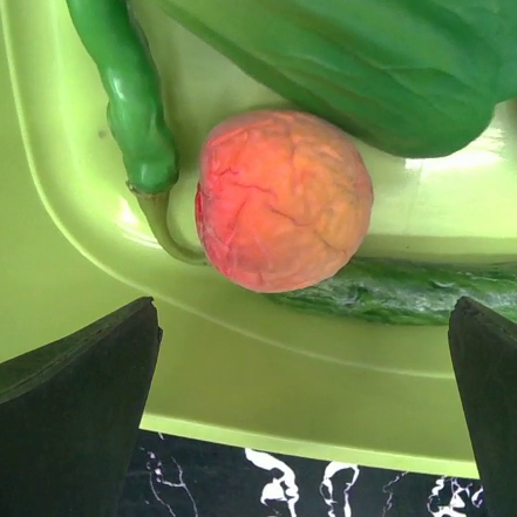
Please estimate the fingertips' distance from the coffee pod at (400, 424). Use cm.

No coffee pod in view

Give the pixel coordinates of a green pod.

(122, 72)

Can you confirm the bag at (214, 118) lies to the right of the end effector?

Bag not visible

Please say if the dark green cucumber at (515, 288) is on the left or right of the tool.

right

